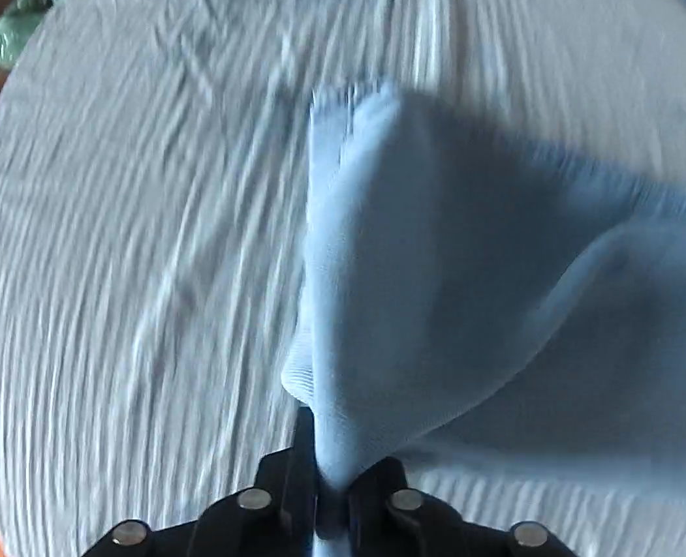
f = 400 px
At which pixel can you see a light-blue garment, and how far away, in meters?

x=523, y=283, 0.171 meters

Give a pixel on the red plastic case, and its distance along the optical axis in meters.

Not found.

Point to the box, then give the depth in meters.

No box in view.

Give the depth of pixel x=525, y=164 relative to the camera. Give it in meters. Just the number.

0.187

